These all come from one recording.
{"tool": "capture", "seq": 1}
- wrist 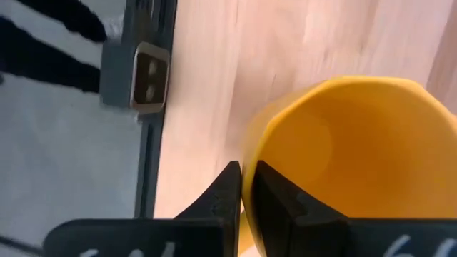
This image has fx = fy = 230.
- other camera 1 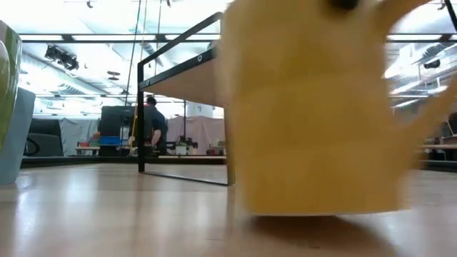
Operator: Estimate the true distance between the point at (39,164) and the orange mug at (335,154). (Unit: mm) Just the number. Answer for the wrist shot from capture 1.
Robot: 1232
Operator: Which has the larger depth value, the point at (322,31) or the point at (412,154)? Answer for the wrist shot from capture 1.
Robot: point at (322,31)
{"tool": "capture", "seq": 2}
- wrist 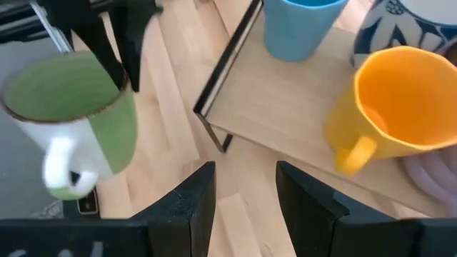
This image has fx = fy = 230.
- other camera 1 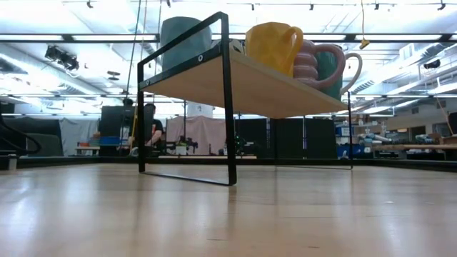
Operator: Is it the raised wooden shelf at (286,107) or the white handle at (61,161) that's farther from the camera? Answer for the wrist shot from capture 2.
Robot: raised wooden shelf
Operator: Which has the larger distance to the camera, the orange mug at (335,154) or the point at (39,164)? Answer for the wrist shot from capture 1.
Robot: point at (39,164)
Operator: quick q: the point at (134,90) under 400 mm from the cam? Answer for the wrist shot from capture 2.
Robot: Yes
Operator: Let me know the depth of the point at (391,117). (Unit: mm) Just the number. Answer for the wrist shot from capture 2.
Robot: 252
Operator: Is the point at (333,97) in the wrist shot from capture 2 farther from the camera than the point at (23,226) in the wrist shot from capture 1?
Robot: No
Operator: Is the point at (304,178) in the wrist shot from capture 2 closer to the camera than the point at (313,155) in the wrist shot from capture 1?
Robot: Yes
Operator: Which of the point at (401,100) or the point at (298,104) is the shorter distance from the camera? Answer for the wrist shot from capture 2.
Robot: point at (401,100)
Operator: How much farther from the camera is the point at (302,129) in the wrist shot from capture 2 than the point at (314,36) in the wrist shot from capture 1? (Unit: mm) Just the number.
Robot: 113
